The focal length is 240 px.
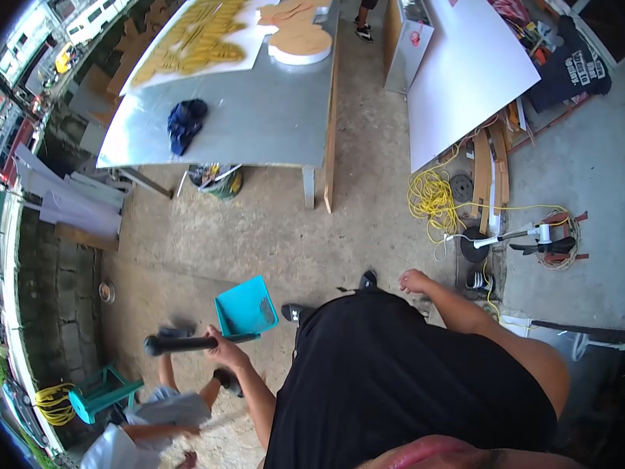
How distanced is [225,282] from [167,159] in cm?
93.6

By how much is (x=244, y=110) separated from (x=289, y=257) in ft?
3.132

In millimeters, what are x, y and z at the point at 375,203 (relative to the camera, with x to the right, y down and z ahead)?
(449, -225, 1667)

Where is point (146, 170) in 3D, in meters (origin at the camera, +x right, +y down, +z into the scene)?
(-1.477, -0.563, 1.706)

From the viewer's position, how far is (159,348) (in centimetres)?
31.0

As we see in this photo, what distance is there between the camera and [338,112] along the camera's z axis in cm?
177.5

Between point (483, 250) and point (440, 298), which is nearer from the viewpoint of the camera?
point (440, 298)

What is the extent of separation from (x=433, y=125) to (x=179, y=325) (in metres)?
2.224

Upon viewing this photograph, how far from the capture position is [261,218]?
5.209ft

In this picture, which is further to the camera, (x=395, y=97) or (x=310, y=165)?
(x=395, y=97)

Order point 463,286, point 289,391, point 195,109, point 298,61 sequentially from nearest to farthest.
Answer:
point 289,391, point 195,109, point 298,61, point 463,286

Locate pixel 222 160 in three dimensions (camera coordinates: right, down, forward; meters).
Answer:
(-0.353, -0.290, 0.868)

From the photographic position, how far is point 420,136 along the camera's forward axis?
1.523m

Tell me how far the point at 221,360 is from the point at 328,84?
3.528 feet

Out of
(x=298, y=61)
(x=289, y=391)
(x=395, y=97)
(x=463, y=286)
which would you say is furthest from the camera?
(x=395, y=97)

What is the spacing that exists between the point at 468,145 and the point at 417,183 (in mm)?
499

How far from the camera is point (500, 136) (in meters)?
1.229

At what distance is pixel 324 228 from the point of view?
5.236 feet

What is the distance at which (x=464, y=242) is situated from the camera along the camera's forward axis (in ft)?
5.091

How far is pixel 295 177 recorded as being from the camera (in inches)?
64.50

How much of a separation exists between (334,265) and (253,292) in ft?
2.333

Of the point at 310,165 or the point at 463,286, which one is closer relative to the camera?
the point at 310,165

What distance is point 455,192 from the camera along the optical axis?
1.618 m
